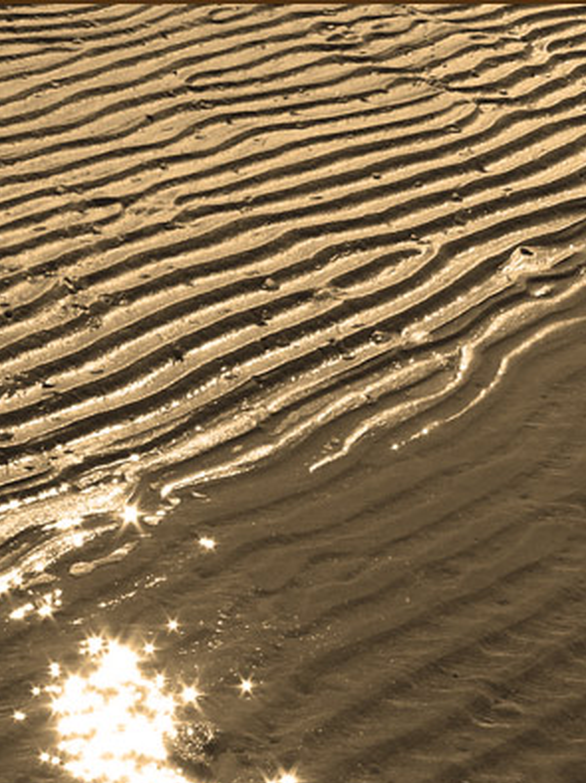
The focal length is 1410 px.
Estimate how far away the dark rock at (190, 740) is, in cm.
380.9
